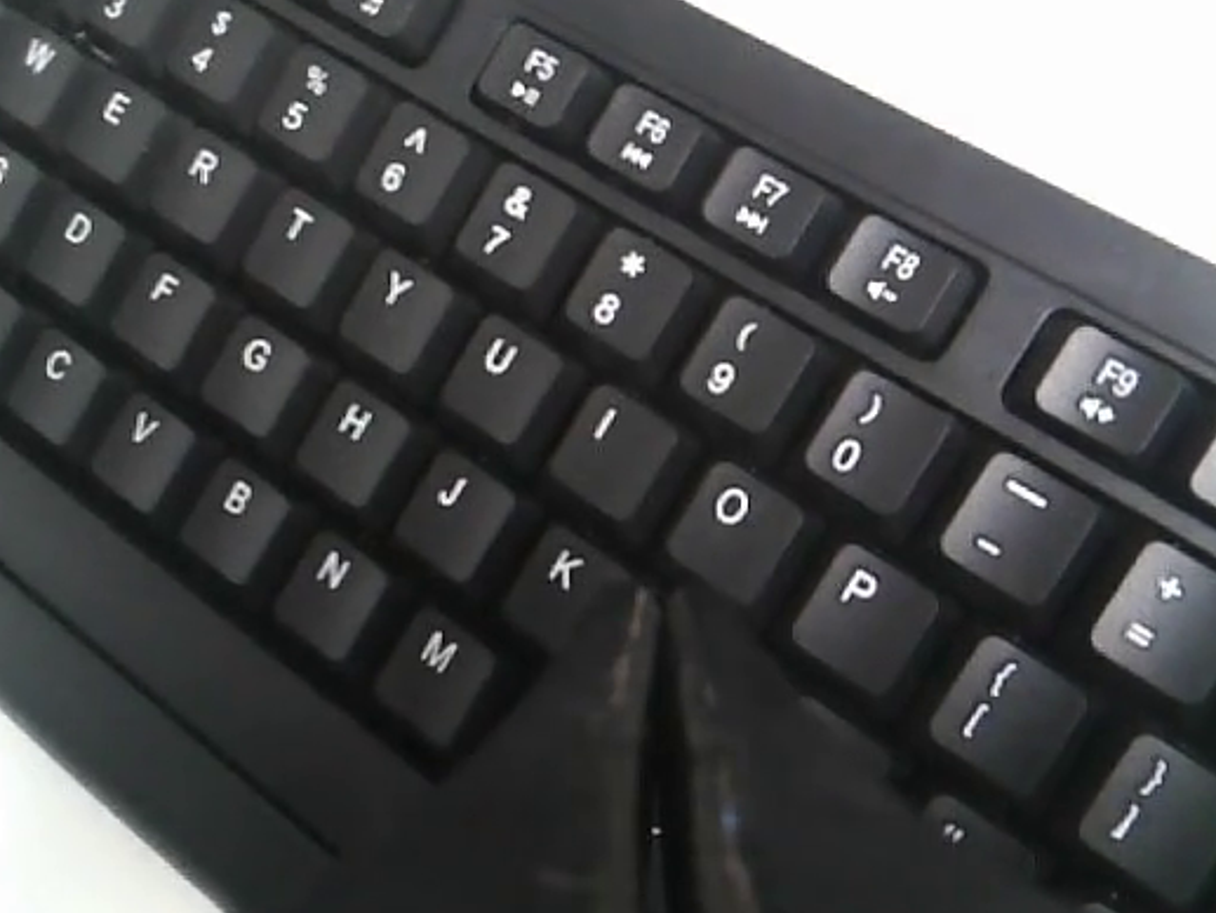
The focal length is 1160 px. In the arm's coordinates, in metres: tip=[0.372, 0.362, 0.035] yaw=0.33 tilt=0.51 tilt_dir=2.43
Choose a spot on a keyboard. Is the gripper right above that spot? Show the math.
Keyboard: at (389, 288)
Spot straight below the gripper: (711, 689)
Offset right in the image ≈ -0.048 m
Offset up in the image ≈ 0.052 m
Image right, in the arm's axes = (cos(yaw), sin(yaw)) = (cos(0.33), sin(0.33)) = (0.946, 0.324)
Image up, in the arm's axes = (-sin(yaw), cos(yaw)) = (-0.324, 0.946)
Move = offset right × image right + offset up × image up = -0.048 × (0.946, 0.324) + 0.052 × (-0.324, 0.946) = (-0.062, 0.034) m
Goal = tip + move = (0.372, 0.362) + (-0.062, 0.034) = (0.310, 0.396) m
Distance to move = √((-0.062)² + 0.034²) = 0.071 m
Lined up (within 0.02 m)? 0.071 ≥ 0.02, so no
